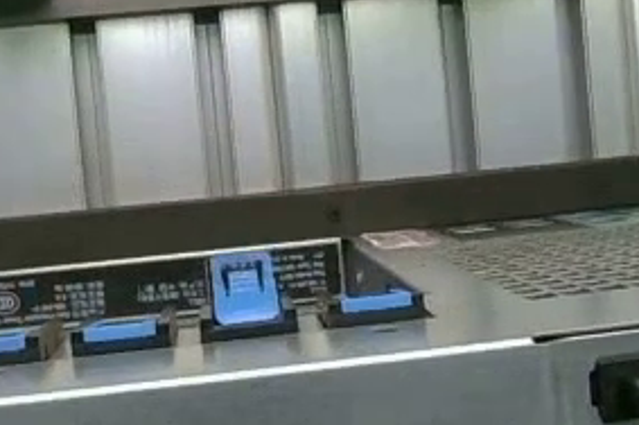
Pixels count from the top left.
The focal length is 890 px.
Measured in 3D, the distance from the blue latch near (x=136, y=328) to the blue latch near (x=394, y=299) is four centimetres.
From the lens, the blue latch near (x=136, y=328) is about fourteen centimetres away.
